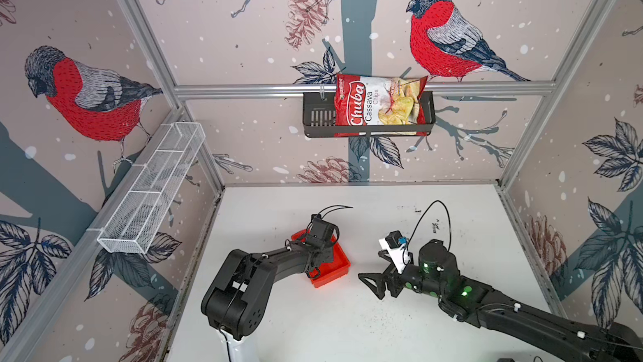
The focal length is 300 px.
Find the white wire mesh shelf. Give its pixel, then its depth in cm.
(158, 176), 82.6 cm
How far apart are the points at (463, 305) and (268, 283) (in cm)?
37.1
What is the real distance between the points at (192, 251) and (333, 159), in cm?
63.0
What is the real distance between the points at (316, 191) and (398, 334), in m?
0.651
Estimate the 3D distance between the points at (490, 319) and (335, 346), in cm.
45.3
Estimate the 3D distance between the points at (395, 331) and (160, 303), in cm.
70.4
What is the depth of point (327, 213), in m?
0.904
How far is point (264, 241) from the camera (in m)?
1.064
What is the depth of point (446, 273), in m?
0.584
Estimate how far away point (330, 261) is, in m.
0.908
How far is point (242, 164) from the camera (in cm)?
120.5
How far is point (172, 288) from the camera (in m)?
0.959
